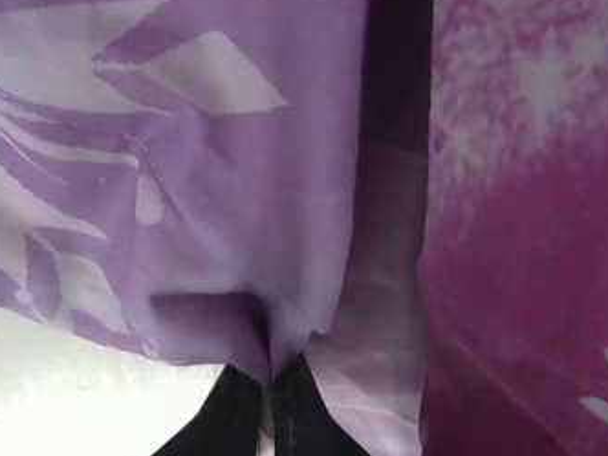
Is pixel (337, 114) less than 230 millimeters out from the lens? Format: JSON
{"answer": true}

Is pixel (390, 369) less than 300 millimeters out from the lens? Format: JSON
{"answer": true}

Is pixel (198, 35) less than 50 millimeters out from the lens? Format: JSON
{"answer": false}

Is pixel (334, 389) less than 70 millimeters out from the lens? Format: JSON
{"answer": false}

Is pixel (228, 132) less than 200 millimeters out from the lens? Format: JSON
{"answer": true}

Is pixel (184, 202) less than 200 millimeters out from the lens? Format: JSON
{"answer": true}

